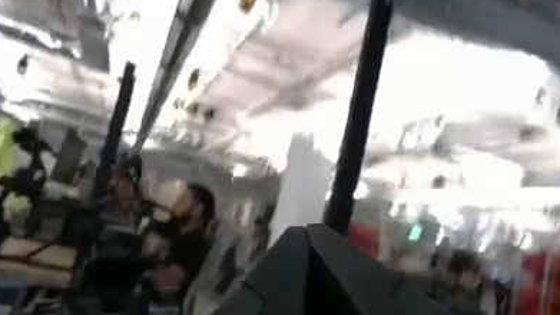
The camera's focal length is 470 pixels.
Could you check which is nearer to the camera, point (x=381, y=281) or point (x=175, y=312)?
Point (x=381, y=281)

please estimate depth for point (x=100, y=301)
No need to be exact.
Roughly 54 centimetres

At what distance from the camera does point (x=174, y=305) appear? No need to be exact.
Roughly 60 centimetres

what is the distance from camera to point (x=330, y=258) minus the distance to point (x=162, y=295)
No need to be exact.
Roughly -51 centimetres

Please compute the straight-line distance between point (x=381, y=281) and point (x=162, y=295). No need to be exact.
Roughly 57 centimetres

